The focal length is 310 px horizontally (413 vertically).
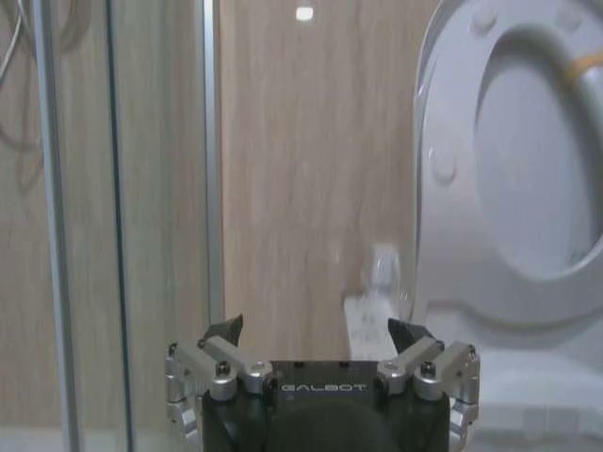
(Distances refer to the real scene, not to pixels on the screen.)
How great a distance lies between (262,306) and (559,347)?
57.7 centimetres

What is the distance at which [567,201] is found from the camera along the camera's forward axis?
19.57 inches

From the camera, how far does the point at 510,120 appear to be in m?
0.513

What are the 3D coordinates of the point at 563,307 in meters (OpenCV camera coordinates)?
(0.362, 0.082, 0.416)

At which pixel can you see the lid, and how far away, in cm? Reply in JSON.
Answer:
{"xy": [542, 159], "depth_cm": 50.7}

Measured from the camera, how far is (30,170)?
0.804 m

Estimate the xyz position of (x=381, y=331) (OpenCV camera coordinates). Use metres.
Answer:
(0.113, 0.111, 0.438)

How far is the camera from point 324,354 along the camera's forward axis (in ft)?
2.512

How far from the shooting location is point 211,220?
73.6 cm

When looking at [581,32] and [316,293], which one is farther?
[316,293]

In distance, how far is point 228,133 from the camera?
76.5 cm

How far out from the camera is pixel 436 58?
0.497 metres

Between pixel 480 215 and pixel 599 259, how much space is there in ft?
0.556

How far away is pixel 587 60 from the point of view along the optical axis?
47.0 cm

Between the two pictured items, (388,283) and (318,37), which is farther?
(318,37)

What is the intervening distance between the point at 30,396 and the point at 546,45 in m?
1.330

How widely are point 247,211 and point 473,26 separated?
1.785ft

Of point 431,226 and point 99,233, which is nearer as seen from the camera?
point 431,226
